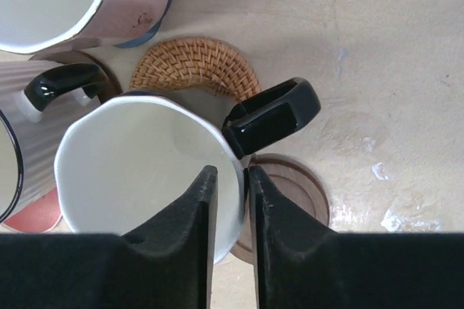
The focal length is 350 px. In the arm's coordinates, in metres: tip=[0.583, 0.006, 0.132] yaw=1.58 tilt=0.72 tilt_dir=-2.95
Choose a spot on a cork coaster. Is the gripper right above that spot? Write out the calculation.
Cork coaster: at (188, 62)
Spot straight below the gripper: (257, 127)
Offset right in the picture ≈ -0.048 m
Offset up in the picture ≈ 0.046 m
Picture right, in the arm's axes = (cos(yaw), sin(yaw)) = (cos(1.58), sin(1.58)) = (-0.009, 1.000)
Picture up, in the arm's axes = (-sin(yaw), cos(yaw)) = (-1.000, -0.009)
Move = offset right * picture right + offset up * picture up = -0.048 * (-0.009, 1.000) + 0.046 * (-1.000, -0.009) = (-0.046, -0.048) m
New position = tip + move = (0.583, 0.006) + (-0.046, -0.048) = (0.537, -0.042) m
Length of the move = sqrt((-0.046)^2 + (-0.048)^2) = 0.066 m
Lined up (within 0.02 m)? 0.066 >= 0.02, so no
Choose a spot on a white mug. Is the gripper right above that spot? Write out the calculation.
White mug: at (138, 148)
Spot straight below the gripper: (257, 127)
Offset right in the picture ≈ -0.056 m
Offset up in the picture ≈ 0.001 m
Picture right, in the arm's axes = (cos(yaw), sin(yaw)) = (cos(1.58), sin(1.58)) = (-0.009, 1.000)
Picture up, in the arm's axes = (-sin(yaw), cos(yaw)) = (-1.000, -0.009)
Move = offset right * picture right + offset up * picture up = -0.056 * (-0.009, 1.000) + 0.001 * (-1.000, -0.009) = (0.000, -0.056) m
New position = tip + move = (0.583, 0.006) + (0.000, -0.056) = (0.583, -0.050) m
Length of the move = sqrt(0.000^2 + (-0.056)^2) = 0.056 m
Lined up (within 0.02 m)? 0.056 >= 0.02, so no
